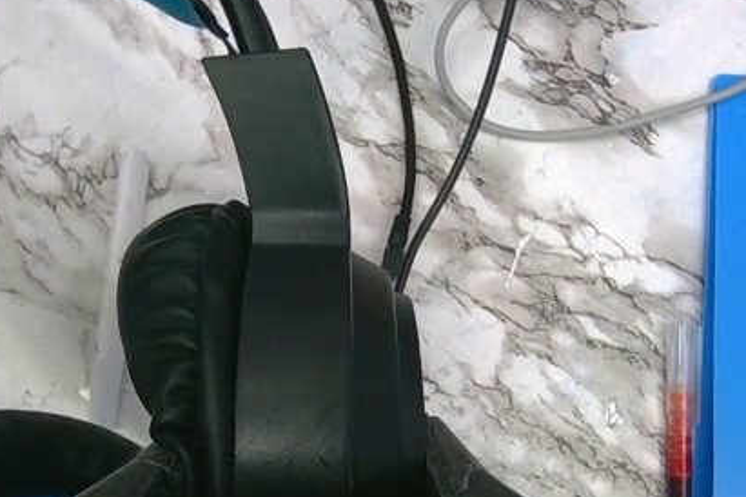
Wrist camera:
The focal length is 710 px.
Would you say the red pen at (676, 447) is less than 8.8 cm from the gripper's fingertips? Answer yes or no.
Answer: No
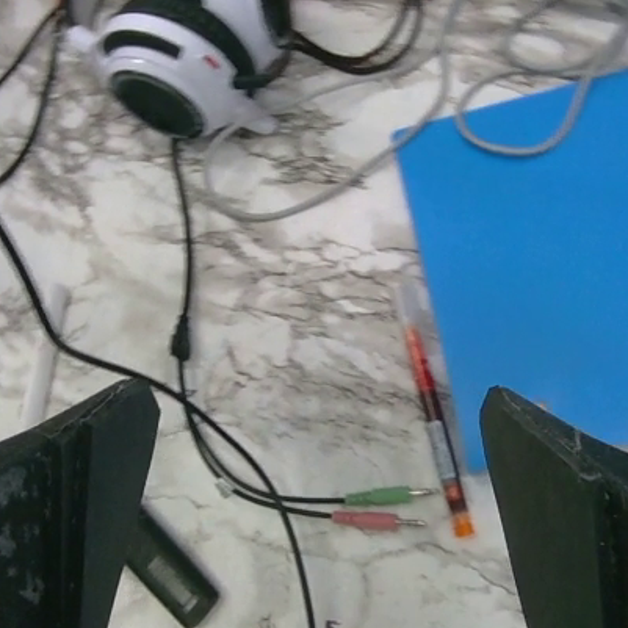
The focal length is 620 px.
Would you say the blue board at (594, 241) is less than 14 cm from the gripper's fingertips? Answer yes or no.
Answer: No
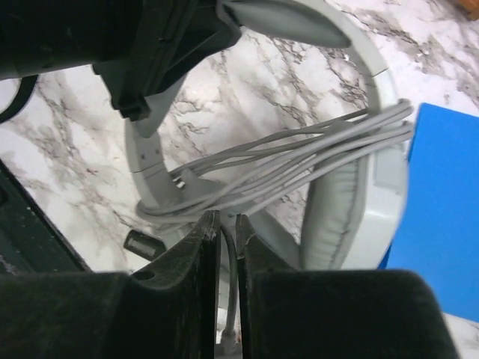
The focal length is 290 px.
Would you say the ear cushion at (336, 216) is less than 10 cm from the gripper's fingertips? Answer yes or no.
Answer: Yes
